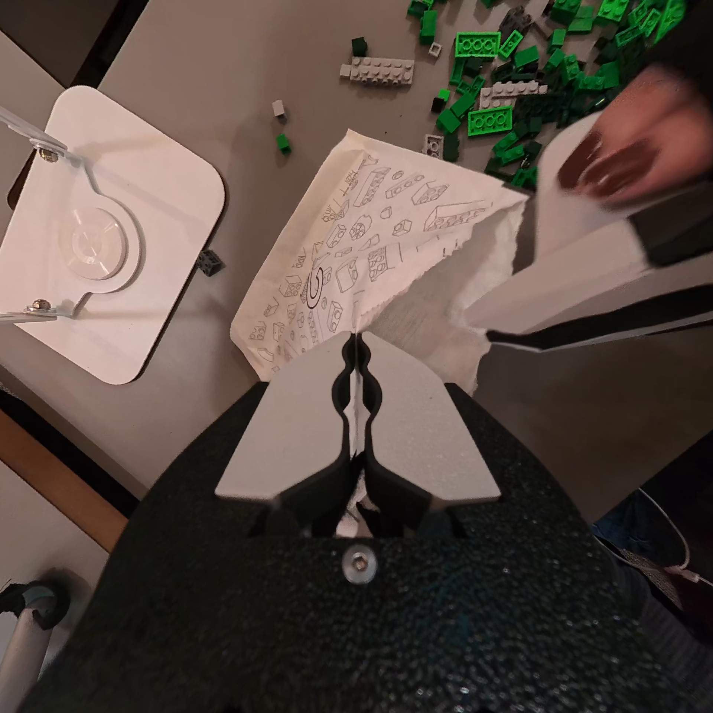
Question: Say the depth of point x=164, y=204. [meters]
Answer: 0.262 meters

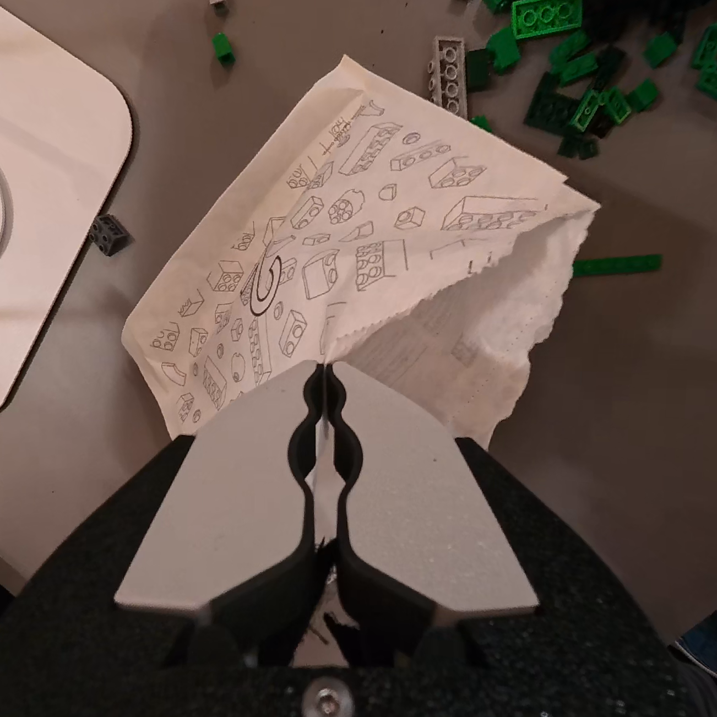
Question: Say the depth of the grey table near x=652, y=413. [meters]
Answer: 0.262 meters

